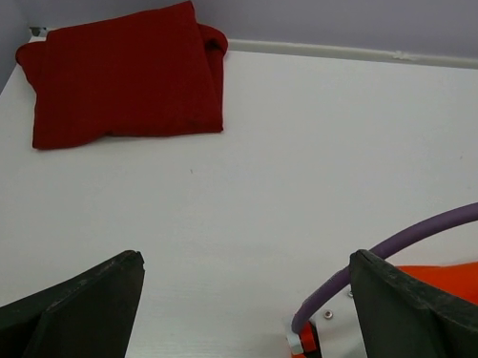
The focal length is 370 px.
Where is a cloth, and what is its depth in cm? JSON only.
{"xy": [136, 74], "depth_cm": 50.0}
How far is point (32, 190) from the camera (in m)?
0.438
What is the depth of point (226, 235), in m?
0.425
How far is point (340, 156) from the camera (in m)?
0.495
